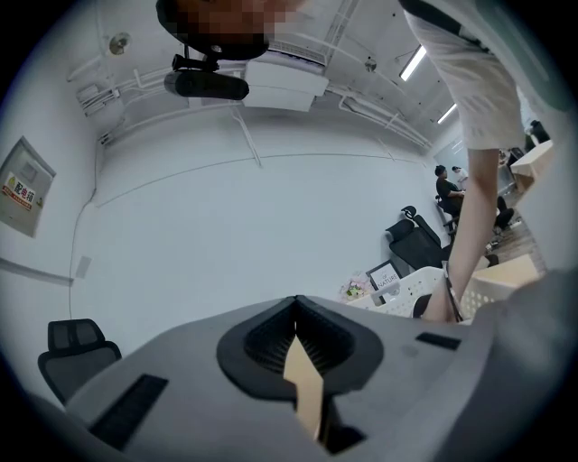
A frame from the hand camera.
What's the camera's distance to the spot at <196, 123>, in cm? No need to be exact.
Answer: 116
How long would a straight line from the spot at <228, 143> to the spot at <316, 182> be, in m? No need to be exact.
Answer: 0.96
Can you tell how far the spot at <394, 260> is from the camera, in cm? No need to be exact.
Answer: 112
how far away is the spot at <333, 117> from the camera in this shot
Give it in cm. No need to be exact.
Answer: 207
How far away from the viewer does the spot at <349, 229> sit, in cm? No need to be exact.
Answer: 112
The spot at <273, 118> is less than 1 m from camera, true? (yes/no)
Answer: No.
